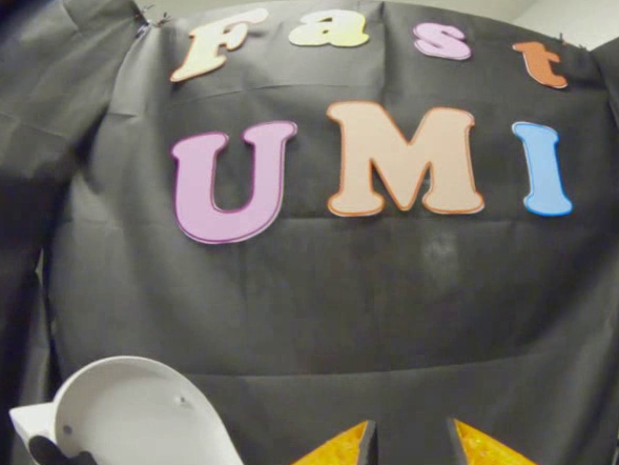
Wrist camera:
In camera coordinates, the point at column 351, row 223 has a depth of 72.2cm.
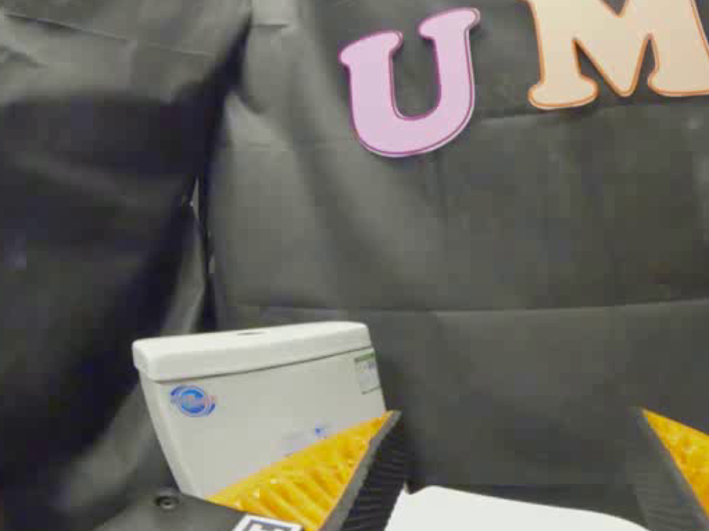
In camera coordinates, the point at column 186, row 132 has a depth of 91.1cm.
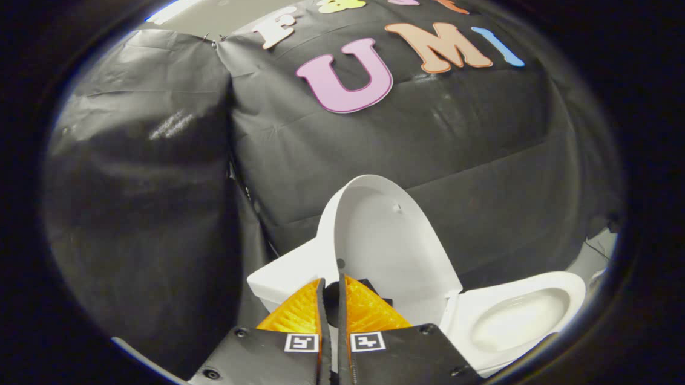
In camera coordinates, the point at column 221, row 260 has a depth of 38.1cm.
